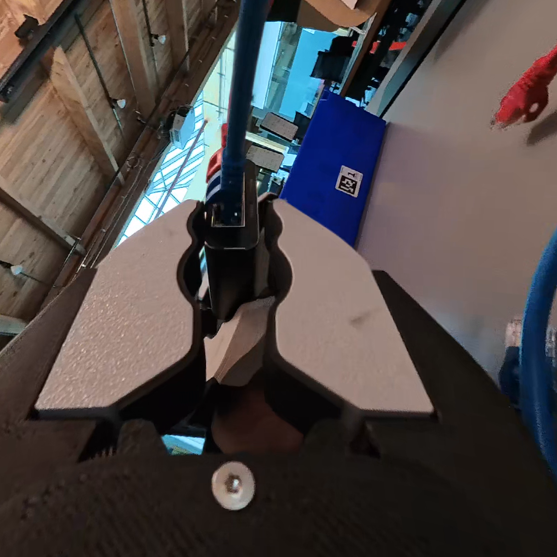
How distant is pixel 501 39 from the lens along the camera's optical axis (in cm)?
26.9

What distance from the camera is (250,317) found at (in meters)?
0.162

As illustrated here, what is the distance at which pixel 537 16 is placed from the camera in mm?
231

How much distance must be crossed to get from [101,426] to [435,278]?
8.52 inches

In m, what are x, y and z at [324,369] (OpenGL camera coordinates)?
(0.008, -0.016, -0.074)

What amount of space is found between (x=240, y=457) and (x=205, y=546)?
0.037ft

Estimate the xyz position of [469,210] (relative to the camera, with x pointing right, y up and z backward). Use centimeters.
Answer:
(11.0, 4.2, -22.7)

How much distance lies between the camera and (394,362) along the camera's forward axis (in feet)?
0.253

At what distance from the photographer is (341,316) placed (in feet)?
0.278

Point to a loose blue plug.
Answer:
[512, 369]

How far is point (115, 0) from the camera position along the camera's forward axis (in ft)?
11.751

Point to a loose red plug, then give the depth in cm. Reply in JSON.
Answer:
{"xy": [523, 97], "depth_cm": 17.5}

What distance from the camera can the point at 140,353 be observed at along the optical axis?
0.072m

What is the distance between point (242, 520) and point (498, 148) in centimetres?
23.9

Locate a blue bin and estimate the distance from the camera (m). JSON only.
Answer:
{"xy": [332, 164], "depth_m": 0.476}

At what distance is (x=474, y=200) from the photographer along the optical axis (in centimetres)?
22.6

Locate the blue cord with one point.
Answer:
[251,25]
